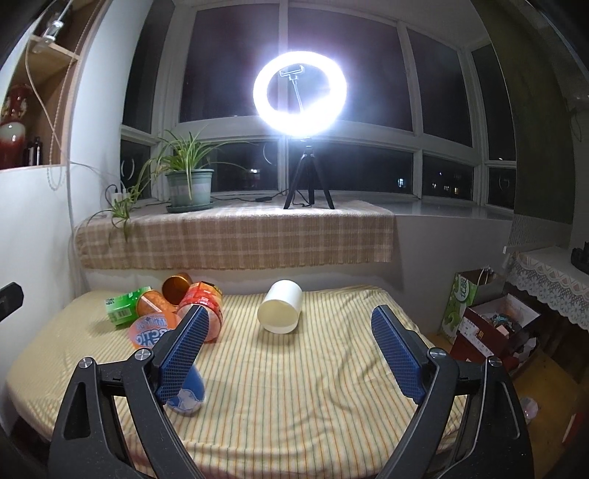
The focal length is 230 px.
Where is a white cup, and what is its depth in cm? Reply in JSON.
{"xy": [279, 311], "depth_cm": 37.4}
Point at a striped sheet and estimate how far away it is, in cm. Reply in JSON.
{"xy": [309, 401], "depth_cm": 23.8}
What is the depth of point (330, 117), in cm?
51.3
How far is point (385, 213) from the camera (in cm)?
53.3
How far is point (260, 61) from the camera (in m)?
1.000
